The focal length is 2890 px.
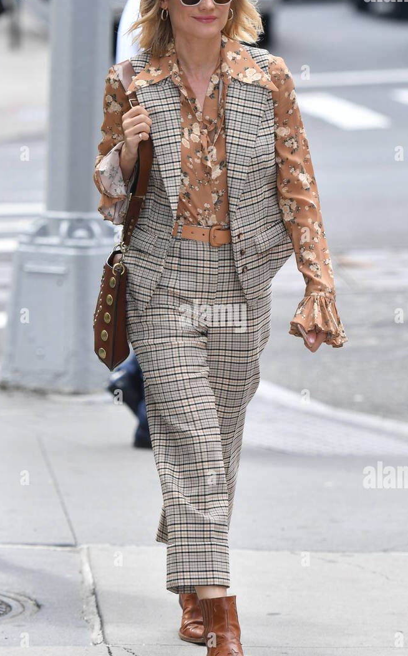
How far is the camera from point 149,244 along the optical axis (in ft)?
27.0

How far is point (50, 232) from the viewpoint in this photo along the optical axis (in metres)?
15.3

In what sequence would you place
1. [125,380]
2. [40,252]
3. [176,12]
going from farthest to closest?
[40,252] → [125,380] → [176,12]

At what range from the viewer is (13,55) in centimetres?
4888

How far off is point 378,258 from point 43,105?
17.4m

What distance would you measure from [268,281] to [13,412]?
6280mm

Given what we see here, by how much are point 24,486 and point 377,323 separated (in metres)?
7.36

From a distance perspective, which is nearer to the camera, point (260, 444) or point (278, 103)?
point (278, 103)

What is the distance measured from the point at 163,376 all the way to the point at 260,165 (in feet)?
2.19

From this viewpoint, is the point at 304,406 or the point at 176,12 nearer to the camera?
the point at 176,12

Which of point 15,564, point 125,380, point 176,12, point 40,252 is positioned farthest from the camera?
point 40,252

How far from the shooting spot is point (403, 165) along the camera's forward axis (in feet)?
99.0

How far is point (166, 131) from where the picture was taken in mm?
8098

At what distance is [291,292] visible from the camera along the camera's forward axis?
68.9 feet

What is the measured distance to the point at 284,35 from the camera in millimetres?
49653

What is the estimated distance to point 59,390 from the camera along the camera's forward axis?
49.7 ft

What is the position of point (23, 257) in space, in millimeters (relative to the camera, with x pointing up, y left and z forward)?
(376, 959, 15326)

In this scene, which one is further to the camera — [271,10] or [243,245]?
[271,10]

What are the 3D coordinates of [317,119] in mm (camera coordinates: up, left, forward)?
(2555, -1394, 35356)

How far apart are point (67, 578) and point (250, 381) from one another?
1662 mm

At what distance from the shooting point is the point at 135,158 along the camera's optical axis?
8074 millimetres

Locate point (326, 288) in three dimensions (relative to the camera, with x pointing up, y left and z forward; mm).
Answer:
(112, -347, 8172)

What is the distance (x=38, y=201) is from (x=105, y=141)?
1991 cm
